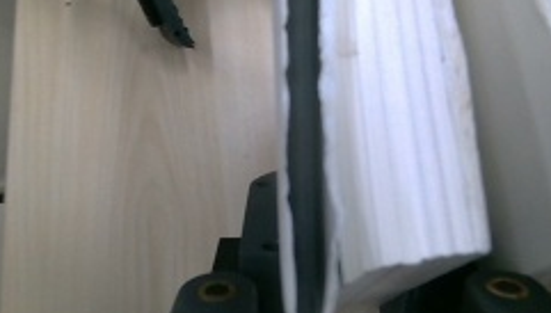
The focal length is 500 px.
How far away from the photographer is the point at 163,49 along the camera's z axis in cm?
29.0

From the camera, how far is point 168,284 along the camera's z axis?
9.50 inches

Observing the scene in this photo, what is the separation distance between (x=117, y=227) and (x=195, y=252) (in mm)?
41

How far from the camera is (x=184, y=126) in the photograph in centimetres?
27.3

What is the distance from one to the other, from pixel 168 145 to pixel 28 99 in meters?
0.079

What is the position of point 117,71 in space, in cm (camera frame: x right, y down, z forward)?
(-8.8, -4.7, 28.2)

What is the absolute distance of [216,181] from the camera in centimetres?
26.3

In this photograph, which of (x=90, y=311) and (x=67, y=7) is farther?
(x=67, y=7)

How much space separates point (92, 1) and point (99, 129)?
3.27 inches

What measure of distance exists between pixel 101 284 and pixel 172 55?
13.2 cm

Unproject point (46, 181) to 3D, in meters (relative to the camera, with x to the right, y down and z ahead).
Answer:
(-0.116, 0.013, 0.255)

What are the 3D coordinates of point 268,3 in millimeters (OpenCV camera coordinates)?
(-4, -93, 309)

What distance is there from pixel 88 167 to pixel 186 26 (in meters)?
0.101

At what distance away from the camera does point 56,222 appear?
9.73 inches

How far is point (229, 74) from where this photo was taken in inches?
11.37

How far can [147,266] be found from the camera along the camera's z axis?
0.244 meters

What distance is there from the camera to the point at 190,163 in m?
0.266

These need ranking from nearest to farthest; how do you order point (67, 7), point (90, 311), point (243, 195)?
1. point (90, 311)
2. point (243, 195)
3. point (67, 7)

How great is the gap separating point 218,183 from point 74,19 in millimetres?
130

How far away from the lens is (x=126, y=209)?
253 millimetres

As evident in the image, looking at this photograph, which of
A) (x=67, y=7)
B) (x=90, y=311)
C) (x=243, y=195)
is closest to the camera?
(x=90, y=311)

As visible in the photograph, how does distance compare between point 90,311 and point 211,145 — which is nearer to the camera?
point 90,311
